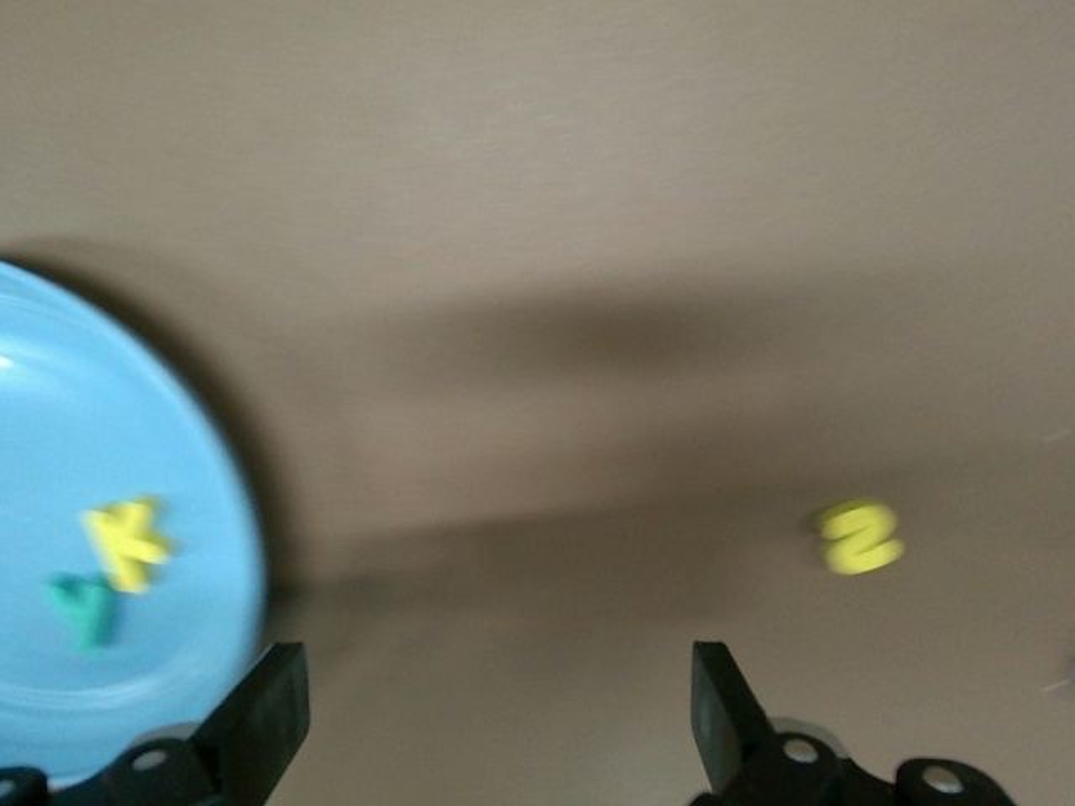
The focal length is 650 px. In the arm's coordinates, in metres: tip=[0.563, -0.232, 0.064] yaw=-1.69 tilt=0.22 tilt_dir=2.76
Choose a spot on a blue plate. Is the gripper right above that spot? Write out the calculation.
Blue plate: pixel (103, 429)
Spot straight below the gripper: (525, 523)
Error right in the image ≈ -0.147 m
Error up in the image ≈ 0.038 m
Image right, in the arm's axes = (cos(yaw), sin(yaw)) = (cos(-1.69), sin(-1.69)) = (-0.119, -0.993)
Image up, in the arm's axes = (-sin(yaw), cos(yaw)) = (0.993, -0.119)
Move = error right × image right + error up × image up = -0.147 × (-0.119, -0.993) + 0.038 × (0.993, -0.119) = (0.055, 0.141) m
New position = tip + move = (0.563, -0.232) + (0.055, 0.141) = (0.618, -0.091) m
Distance to move = √(0.055² + 0.141²) = 0.151 m
Lined up (within 0.02 m)? 0.151 ≥ 0.02, so no
